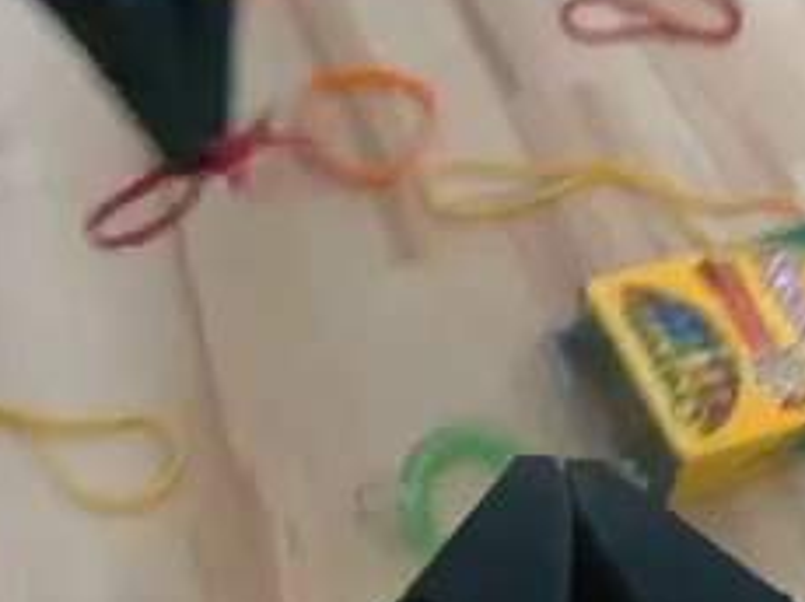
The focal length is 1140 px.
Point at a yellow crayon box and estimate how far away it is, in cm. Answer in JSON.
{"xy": [747, 351], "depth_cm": 35.7}
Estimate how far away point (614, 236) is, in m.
0.42
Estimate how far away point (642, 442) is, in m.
0.35
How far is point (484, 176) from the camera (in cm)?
43.7
